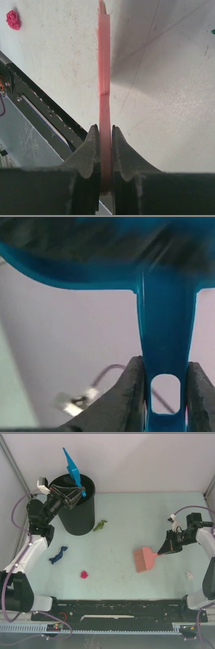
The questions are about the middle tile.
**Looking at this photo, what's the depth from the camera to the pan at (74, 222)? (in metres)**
0.120

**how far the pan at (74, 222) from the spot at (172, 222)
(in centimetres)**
3.4

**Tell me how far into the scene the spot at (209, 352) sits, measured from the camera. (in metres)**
0.837

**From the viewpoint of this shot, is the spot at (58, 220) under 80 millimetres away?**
No.

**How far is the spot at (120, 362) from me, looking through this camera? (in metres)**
0.904

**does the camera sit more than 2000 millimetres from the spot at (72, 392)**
No.

